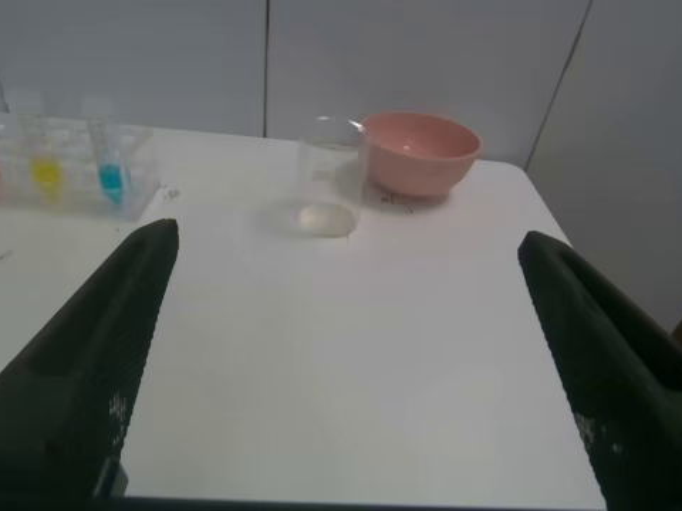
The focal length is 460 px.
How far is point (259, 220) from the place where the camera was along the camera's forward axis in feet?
1.682

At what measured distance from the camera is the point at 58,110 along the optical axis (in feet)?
2.188

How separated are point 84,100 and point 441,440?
667 millimetres

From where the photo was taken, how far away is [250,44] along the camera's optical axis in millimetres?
615

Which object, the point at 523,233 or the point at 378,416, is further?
the point at 523,233

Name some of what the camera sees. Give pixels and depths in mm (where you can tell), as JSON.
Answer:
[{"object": "beaker", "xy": [330, 173]}, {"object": "rack", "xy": [23, 161], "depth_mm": 465}]

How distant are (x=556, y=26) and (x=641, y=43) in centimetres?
11.3

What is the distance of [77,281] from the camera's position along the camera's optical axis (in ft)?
1.322

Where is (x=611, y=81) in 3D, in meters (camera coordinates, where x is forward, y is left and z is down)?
(0.643, -0.362, -0.234)

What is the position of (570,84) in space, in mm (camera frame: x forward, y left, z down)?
(646, -309, -232)

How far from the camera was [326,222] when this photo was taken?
1.626 ft

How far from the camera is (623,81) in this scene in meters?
0.643

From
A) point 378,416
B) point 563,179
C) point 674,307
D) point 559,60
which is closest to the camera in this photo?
point 378,416

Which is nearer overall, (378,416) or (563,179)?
(378,416)

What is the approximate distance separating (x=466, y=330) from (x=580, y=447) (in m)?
0.121

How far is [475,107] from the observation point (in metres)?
0.665

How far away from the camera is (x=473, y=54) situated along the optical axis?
2.045 feet

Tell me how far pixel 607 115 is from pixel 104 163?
659mm
